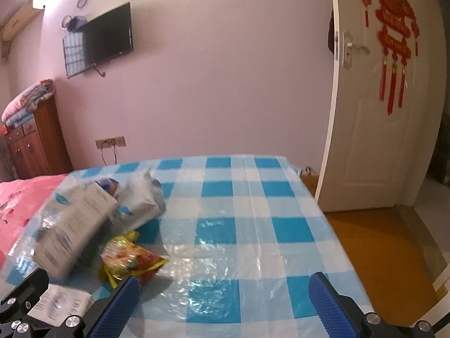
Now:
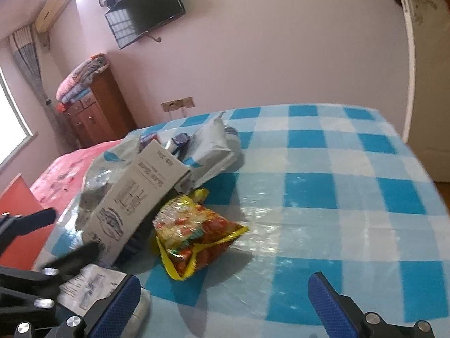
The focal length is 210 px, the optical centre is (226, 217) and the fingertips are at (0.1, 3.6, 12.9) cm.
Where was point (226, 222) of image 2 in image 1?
[153, 256]
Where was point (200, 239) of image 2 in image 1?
[135, 267]
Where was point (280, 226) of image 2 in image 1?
[192, 258]
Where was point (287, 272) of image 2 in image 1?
[198, 289]
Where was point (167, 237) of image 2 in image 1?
[112, 266]
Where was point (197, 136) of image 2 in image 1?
[130, 187]
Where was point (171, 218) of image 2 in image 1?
[114, 253]
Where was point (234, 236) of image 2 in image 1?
[159, 265]
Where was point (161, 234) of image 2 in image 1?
[108, 264]
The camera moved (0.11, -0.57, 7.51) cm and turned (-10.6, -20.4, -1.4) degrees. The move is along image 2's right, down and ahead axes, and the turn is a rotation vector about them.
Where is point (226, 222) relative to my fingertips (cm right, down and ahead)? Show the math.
In image 1: (153, 256)
Lens distortion: small
With the camera's turn undone = (153, 256) rotated by (10.6, 20.4, 1.4) degrees = (231, 214)
Shift in y = 214 - 222 = -8 px, too small to triangulate
Depth ≈ 17.8 cm
Right of the camera = (x - centre x) · depth / focal length = (226 - 226) · 17.8 / 210 = 0.0 cm
Down from the camera = (y - centre y) · depth / focal length = (222 - 217) · 17.8 / 210 = 0.4 cm
Offset = (right, down, depth) - fingertips = (0.0, 0.4, 17.8) - (0.1, 3.6, 12.9) = (-0.1, -3.2, 4.9) cm
If I closed now, would that point be between the fingertips? no
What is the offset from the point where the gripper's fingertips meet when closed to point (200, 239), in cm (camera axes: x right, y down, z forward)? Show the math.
In image 1: (135, 267)
Lens distortion: too large to triangulate
Depth ≈ 16.7 cm
Right of the camera = (x - centre x) · depth / focal length = (200 - 226) · 16.7 / 210 = -2.1 cm
Down from the camera = (y - centre y) · depth / focal length = (239 - 217) · 16.7 / 210 = 1.7 cm
Offset = (right, down, depth) - fingertips = (-2.1, 1.7, 16.7) - (0.1, 3.6, 12.9) = (-2.2, -1.9, 3.8) cm
If I closed now, would that point be between the fingertips? no
